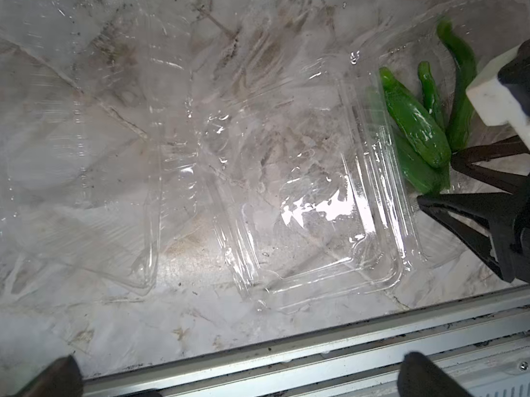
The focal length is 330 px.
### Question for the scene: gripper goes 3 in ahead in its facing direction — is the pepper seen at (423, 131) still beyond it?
Yes

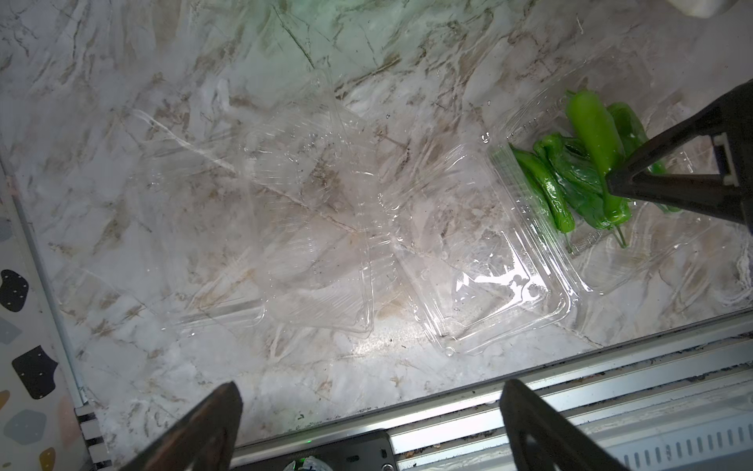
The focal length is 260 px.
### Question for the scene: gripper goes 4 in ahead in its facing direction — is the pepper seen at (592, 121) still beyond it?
Yes

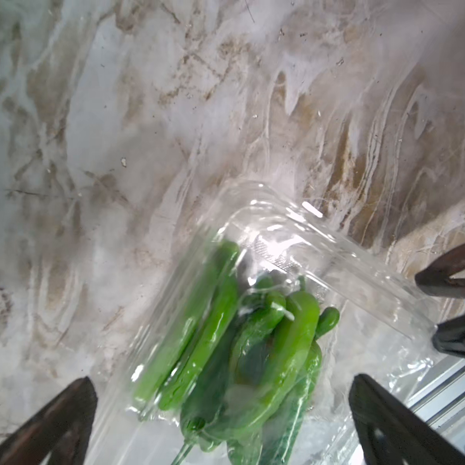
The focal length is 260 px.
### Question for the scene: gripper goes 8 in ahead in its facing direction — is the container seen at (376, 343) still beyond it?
No

